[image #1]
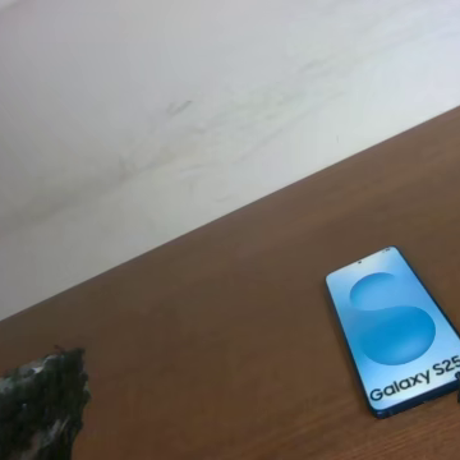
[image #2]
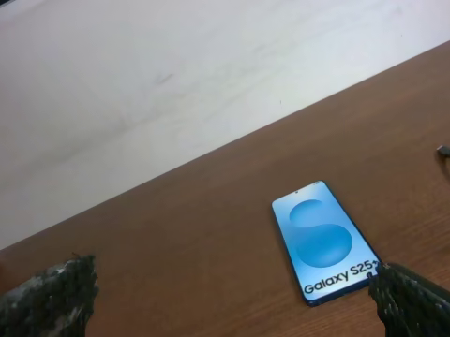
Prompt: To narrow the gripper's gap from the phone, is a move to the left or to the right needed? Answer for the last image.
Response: Right

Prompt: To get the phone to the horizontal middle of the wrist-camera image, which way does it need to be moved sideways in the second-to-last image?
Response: Left

